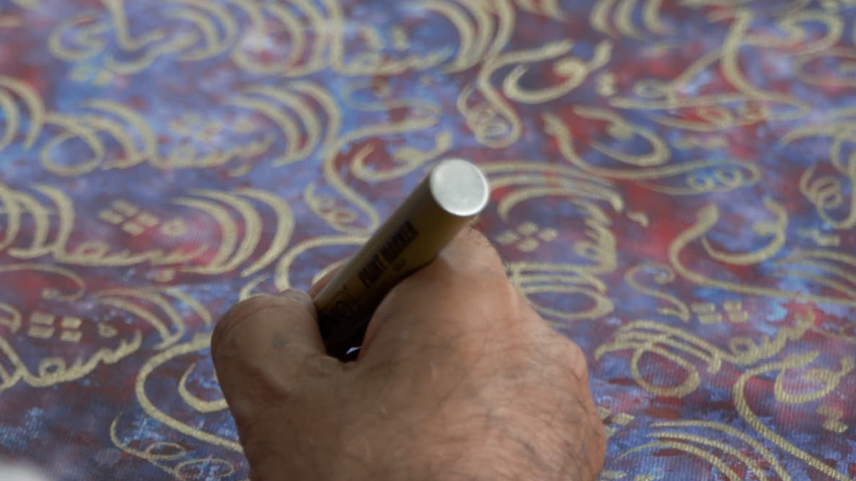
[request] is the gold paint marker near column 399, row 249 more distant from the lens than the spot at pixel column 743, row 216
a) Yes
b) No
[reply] b)
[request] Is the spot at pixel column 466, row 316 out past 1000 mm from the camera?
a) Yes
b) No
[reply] b)
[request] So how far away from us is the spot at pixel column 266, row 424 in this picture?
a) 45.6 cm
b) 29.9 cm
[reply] a)
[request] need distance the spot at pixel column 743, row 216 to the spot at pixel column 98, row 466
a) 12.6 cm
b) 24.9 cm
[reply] b)
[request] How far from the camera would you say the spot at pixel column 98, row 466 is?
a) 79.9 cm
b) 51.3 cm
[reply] b)
